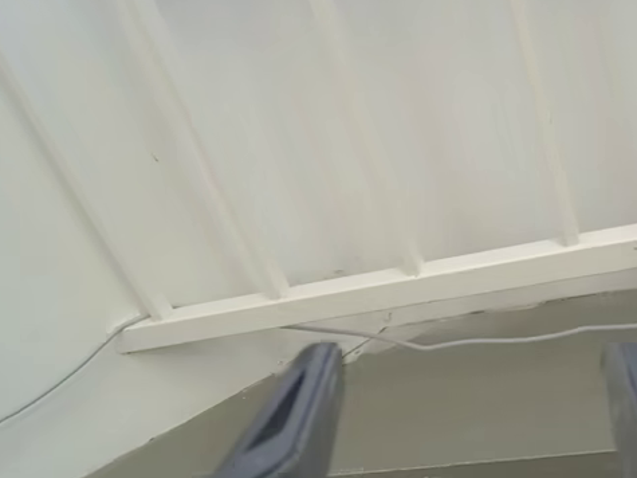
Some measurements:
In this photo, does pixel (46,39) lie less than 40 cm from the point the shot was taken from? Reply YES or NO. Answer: NO
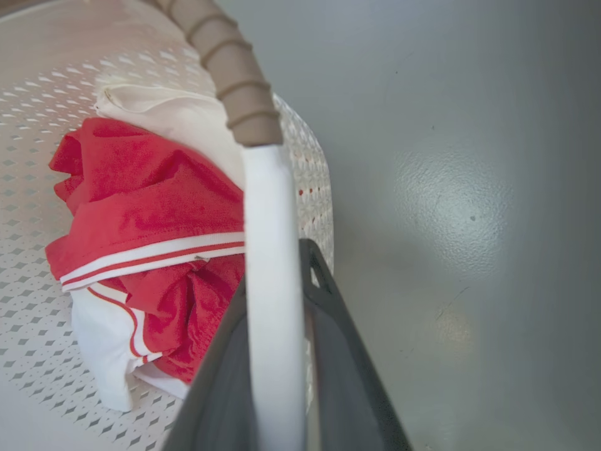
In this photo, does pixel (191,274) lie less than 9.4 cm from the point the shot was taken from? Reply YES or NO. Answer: NO
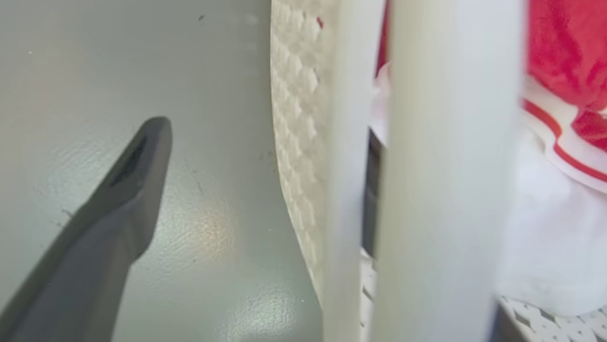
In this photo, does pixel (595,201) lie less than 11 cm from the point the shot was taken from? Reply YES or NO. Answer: NO
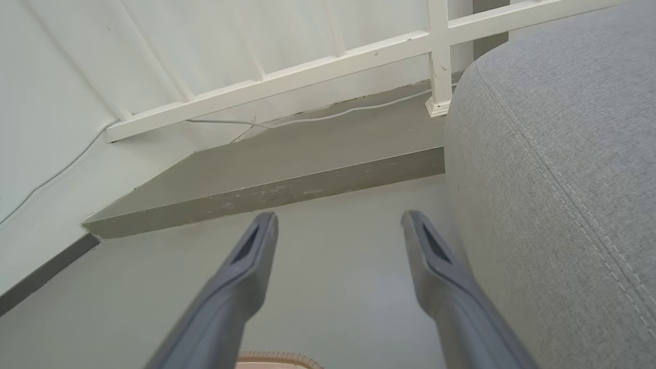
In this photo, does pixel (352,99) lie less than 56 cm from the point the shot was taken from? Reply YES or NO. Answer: NO
